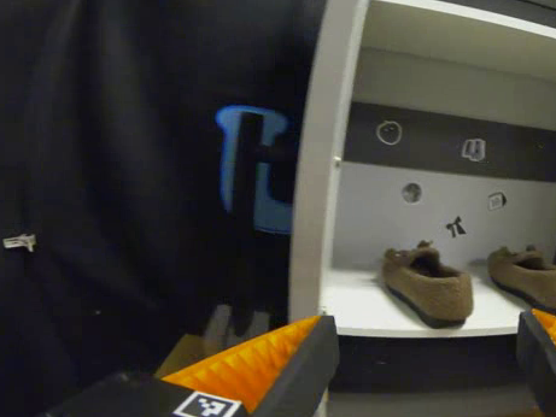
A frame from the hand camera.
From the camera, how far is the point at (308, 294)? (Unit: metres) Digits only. 0.183
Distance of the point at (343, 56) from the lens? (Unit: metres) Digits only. 0.157
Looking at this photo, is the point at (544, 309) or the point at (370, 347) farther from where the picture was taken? point at (370, 347)
